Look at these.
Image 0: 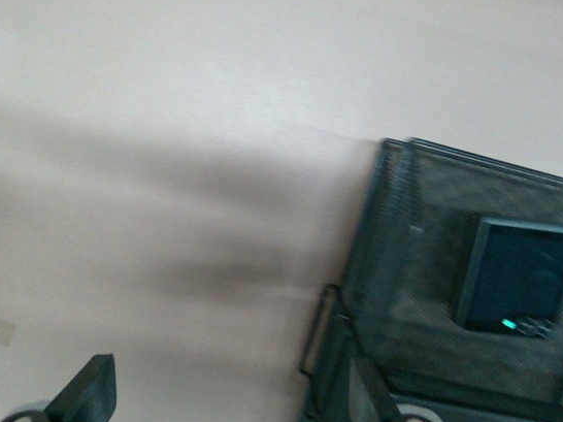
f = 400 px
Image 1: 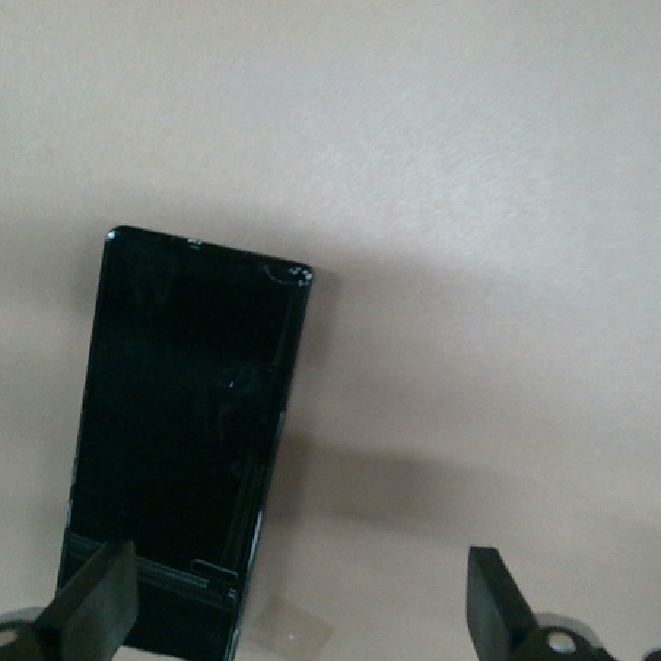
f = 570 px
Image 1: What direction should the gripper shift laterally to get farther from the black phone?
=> right
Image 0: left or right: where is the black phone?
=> right
